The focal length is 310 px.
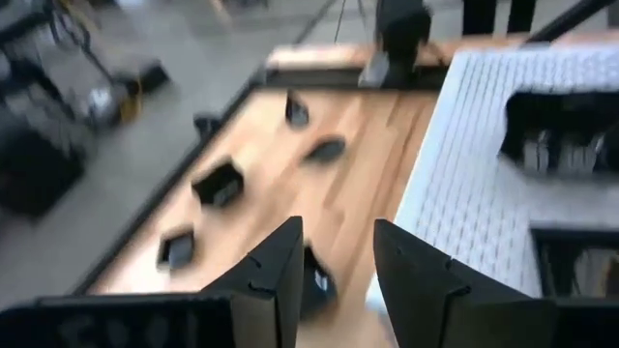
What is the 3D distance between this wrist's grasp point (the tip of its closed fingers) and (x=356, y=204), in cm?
36.1

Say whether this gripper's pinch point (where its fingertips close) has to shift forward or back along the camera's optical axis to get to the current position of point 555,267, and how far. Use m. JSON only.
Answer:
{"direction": "forward", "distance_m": 0.081}

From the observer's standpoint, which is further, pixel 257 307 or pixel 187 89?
pixel 187 89

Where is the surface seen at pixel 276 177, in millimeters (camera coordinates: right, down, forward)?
(-64, 1, 555)

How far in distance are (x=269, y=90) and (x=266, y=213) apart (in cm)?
36.4

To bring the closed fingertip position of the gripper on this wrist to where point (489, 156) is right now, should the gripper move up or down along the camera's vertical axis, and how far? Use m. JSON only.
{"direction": "up", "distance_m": 0.037}

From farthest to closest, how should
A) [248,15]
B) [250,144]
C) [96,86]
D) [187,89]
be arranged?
[248,15], [96,86], [187,89], [250,144]

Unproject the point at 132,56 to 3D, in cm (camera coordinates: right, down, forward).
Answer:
(-223.5, -149.3, 385.0)

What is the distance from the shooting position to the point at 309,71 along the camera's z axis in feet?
2.390

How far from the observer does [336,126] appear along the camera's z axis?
0.596m

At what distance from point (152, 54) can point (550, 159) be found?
4.364m

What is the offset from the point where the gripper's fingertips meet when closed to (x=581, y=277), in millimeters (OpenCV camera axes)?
(149, 41, 73)

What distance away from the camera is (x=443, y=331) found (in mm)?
61

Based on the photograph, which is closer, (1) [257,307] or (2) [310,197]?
(1) [257,307]

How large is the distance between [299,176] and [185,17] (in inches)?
186.31

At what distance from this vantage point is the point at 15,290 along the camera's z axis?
6.072 ft

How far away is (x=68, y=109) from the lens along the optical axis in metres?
2.898

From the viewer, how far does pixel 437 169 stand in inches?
10.83

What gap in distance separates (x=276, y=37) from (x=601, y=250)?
10.624 ft

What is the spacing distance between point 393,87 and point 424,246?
1.863ft

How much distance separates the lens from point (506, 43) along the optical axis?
59.4cm

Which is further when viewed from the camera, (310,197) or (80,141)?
(80,141)

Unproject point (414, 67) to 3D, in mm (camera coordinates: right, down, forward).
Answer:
(192, -206, 587)

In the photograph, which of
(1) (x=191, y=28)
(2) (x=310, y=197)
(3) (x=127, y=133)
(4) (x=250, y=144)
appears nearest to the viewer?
(2) (x=310, y=197)

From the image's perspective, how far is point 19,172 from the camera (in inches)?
83.61

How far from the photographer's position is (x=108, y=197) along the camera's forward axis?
2.183 m

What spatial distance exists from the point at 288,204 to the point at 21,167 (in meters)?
2.543
